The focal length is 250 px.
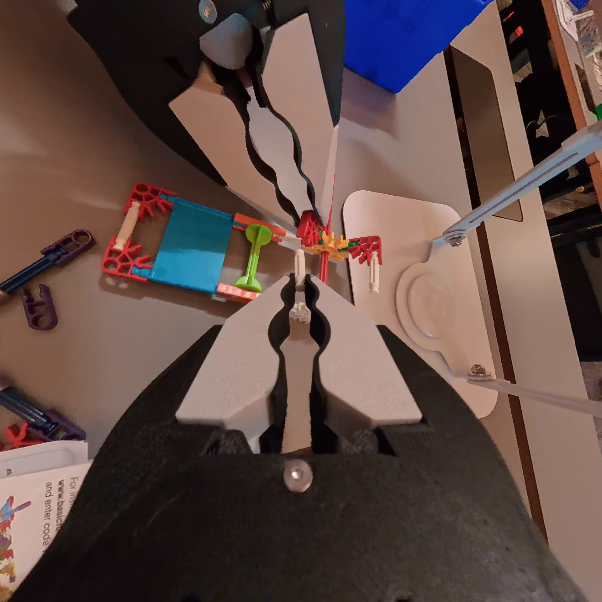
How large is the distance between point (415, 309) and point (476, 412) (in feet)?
0.409

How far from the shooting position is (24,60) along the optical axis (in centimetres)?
15.0

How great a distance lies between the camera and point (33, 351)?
0.131m

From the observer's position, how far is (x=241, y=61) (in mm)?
119

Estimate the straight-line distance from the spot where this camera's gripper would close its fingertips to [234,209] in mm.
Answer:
81

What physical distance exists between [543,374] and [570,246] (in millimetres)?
1014

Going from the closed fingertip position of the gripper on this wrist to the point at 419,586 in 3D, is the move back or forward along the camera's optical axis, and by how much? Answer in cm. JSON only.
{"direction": "back", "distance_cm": 11.5}

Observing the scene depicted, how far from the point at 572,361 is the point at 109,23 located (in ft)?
1.769

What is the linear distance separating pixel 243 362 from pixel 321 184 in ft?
0.370

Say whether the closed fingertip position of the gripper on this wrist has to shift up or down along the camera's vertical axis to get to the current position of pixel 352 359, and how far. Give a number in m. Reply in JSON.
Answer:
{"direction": "down", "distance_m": 0.033}

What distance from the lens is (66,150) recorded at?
151mm

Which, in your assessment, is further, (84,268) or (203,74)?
(84,268)

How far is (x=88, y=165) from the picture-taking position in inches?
6.09

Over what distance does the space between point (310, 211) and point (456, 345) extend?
0.653 ft

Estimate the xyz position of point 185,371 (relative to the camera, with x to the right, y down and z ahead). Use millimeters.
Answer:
(-35, 21, 75)

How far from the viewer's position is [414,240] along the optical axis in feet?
0.840

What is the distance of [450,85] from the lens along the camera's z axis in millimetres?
348

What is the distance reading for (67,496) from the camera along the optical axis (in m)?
0.108

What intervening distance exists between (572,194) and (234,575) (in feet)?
12.649

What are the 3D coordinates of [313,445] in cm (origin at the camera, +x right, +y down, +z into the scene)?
(0.9, 10.4, 18.1)

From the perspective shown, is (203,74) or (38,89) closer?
(203,74)

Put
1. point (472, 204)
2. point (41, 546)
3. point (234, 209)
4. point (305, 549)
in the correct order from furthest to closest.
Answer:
point (472, 204), point (234, 209), point (41, 546), point (305, 549)

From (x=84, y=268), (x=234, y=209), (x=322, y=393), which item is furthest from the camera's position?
(x=234, y=209)

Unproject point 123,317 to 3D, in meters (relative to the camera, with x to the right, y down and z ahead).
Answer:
(-0.105, 0.010, 0.149)

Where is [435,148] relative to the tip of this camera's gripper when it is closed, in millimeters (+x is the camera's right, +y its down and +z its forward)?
(161, -167, 150)

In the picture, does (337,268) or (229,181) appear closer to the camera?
(229,181)

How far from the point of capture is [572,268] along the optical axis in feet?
3.165
